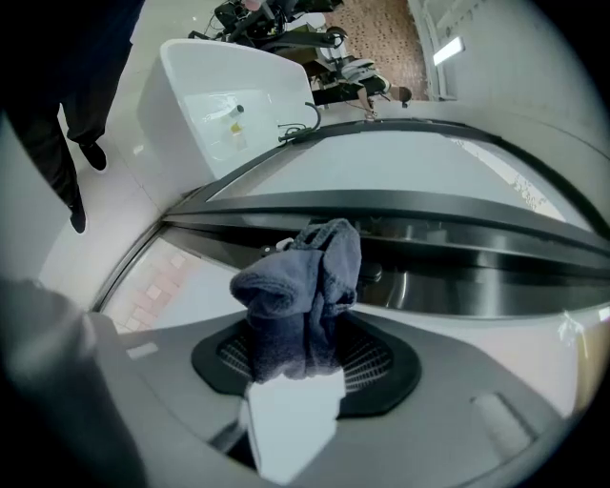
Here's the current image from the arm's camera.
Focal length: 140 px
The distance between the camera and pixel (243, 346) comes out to 71 millimeters.
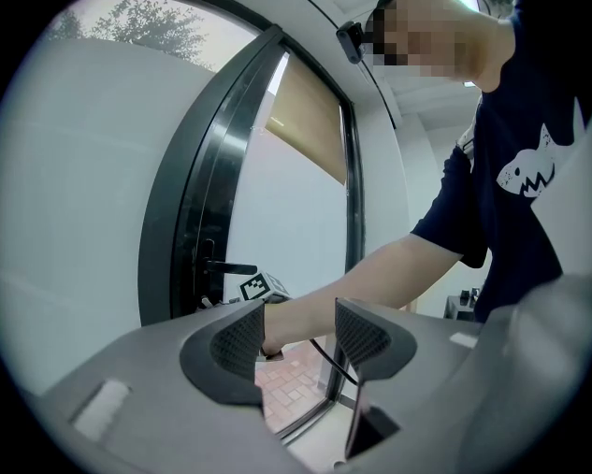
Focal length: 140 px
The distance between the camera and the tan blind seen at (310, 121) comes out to 601 millimeters.
